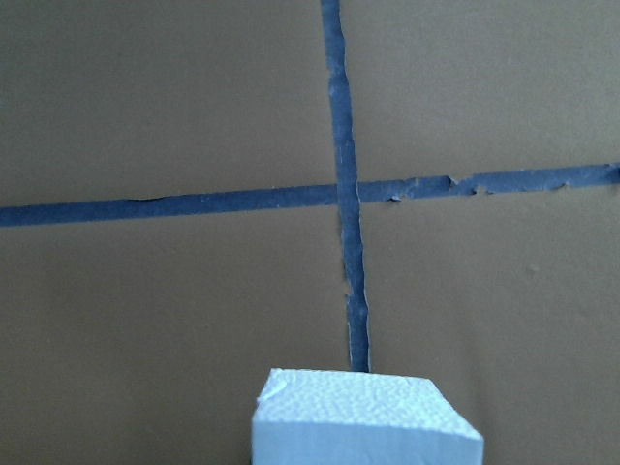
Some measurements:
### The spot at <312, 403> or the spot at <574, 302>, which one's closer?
spot at <312, 403>

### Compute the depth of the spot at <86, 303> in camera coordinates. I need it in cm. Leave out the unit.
21.0

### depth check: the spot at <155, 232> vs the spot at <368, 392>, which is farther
spot at <155, 232>

